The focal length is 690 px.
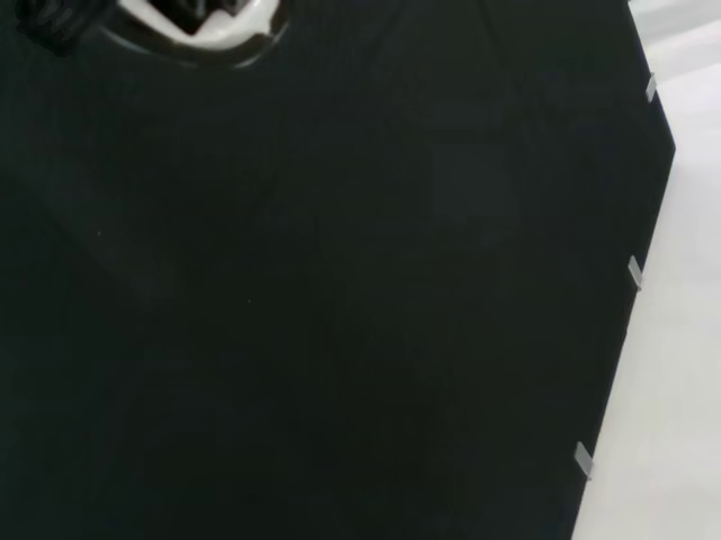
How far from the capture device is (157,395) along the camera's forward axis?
0.344 meters

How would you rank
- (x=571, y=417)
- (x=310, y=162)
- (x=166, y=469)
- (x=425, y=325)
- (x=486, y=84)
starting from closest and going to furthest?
(x=166, y=469) → (x=310, y=162) → (x=425, y=325) → (x=486, y=84) → (x=571, y=417)

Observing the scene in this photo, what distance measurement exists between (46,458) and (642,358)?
0.658m

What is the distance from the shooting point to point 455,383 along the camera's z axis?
542 mm

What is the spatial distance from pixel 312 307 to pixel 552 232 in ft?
1.125

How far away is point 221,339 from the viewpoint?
0.375 m

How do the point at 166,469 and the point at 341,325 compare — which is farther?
the point at 341,325

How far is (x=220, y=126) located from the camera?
1.255ft

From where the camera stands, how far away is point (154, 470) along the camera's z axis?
0.341 meters

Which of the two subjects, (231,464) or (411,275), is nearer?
(231,464)

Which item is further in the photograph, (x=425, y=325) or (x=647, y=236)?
(x=647, y=236)

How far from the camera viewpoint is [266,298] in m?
0.401

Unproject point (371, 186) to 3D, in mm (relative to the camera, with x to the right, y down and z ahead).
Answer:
(5, -59, 478)

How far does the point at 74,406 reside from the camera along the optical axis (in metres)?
0.313

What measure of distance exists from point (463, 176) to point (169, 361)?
1.015ft

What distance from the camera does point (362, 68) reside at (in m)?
0.478

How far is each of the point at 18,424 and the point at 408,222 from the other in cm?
29.7

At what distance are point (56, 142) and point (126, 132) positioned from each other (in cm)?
3.6

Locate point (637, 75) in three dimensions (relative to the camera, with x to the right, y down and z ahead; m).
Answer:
(0.350, -0.251, 0.889)

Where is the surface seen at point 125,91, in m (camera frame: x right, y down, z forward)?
(-0.117, -0.088, 0.341)

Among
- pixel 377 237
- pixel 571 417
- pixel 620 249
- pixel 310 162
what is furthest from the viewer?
pixel 620 249

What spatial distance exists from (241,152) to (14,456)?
0.636 ft

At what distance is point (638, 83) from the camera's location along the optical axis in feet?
2.922
